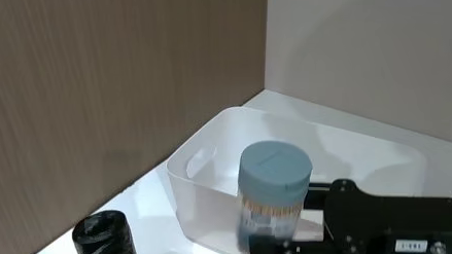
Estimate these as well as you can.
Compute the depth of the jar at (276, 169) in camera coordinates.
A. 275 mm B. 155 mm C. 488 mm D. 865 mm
A.

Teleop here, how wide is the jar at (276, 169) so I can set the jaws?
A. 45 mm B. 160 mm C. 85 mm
A.

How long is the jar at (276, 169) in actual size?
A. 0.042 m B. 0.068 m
B.

